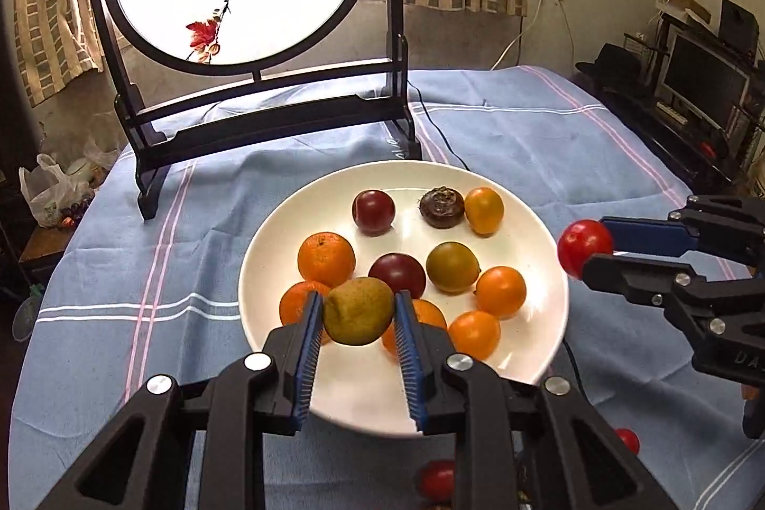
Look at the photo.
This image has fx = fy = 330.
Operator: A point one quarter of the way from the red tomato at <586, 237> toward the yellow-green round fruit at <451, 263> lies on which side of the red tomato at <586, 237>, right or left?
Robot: Left
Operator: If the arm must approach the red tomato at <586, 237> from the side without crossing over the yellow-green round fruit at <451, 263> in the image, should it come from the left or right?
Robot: Right
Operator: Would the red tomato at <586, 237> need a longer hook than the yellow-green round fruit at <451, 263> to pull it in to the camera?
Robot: No
